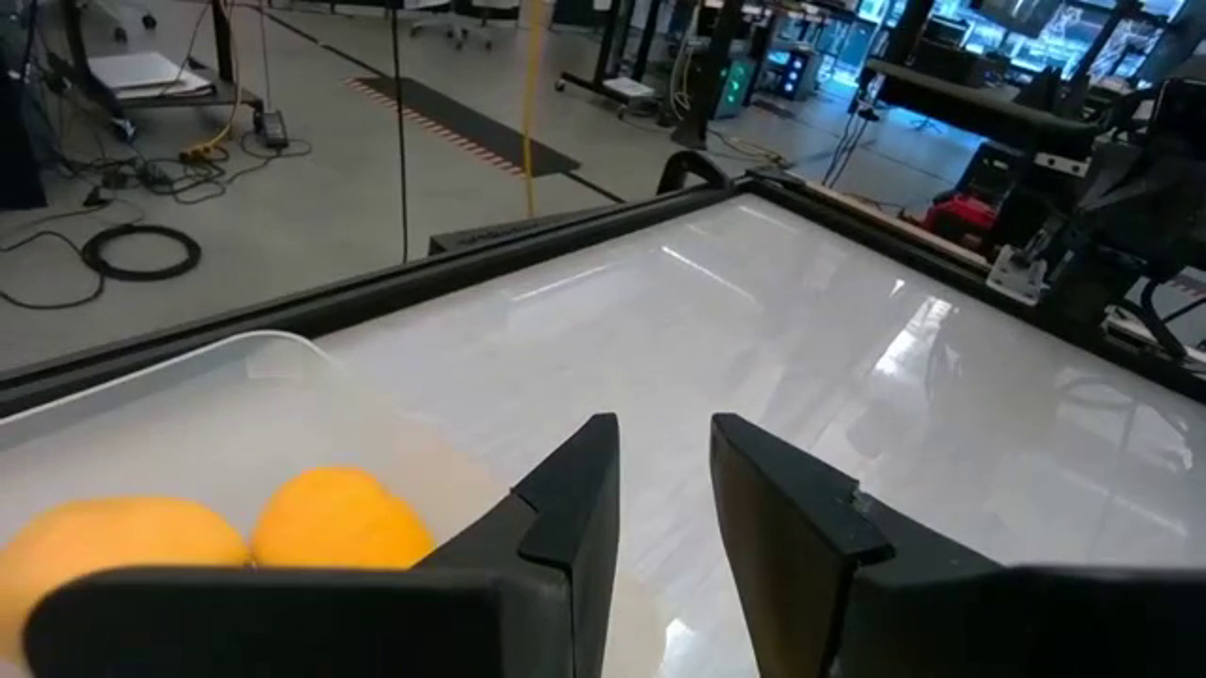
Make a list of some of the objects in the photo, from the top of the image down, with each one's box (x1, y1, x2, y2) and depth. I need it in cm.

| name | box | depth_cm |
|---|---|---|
| coiled black cable | [79, 224, 202, 282] | 165.0 |
| white plastic bin | [0, 331, 663, 676] | 27.0 |
| orange fruit | [251, 467, 435, 569] | 18.6 |
| orange fruit | [0, 497, 249, 661] | 16.6 |

